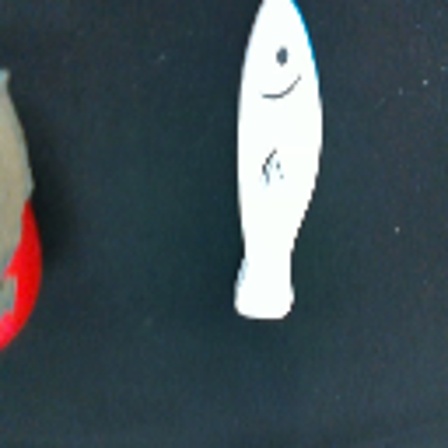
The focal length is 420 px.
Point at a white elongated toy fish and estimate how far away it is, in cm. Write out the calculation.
Pixel: (281, 113)
Edges: (238, 158), (315, 160)
Apparent size = sqrt((315 - 238)^2 + (160 - 158)^2) = 77 px
Physical size ≈ 3.0 cm
Depth = focal length * physical size / apparent size = 420 * 3.0 / 77 = 16.4 cm
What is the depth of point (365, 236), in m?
0.196
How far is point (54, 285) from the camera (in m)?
0.202
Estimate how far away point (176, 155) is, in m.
0.179
